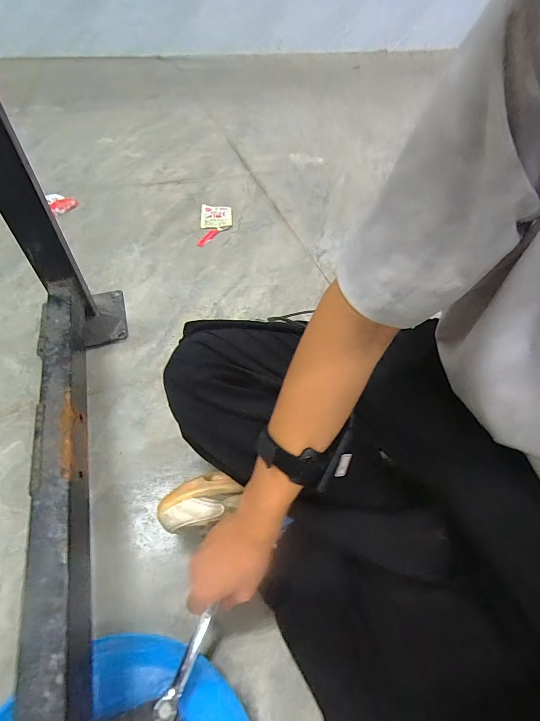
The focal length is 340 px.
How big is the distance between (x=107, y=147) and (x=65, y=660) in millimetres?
1564

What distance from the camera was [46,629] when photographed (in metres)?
0.29

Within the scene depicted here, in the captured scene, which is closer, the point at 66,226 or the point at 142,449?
the point at 142,449

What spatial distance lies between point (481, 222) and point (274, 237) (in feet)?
2.67

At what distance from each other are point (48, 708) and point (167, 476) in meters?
0.26

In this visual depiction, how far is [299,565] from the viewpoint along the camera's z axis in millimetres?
371

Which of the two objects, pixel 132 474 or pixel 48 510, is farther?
pixel 132 474

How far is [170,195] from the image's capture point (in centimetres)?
107.1

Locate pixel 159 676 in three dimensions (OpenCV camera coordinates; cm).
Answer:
(-11.9, 34.1, 36.4)

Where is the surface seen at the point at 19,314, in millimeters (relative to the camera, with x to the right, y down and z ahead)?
(-532, -98, 715)

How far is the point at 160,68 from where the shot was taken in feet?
7.12

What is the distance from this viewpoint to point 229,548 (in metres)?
0.34

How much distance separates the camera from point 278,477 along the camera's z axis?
0.30 m

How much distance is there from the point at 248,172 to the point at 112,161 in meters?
0.49

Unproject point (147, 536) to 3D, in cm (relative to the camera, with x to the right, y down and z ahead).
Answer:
(-16.5, 23.7, 45.5)

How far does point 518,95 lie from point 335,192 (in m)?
1.07

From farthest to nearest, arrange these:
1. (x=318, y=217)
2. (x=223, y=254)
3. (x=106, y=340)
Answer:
(x=318, y=217), (x=223, y=254), (x=106, y=340)

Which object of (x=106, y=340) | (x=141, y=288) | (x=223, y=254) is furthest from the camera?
(x=223, y=254)

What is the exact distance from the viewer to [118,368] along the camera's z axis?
631 mm

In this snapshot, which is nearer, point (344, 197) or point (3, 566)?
point (3, 566)

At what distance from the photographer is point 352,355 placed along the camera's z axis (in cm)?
25.7

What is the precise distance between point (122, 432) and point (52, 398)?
0.432 ft

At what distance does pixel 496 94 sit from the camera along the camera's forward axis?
152 millimetres
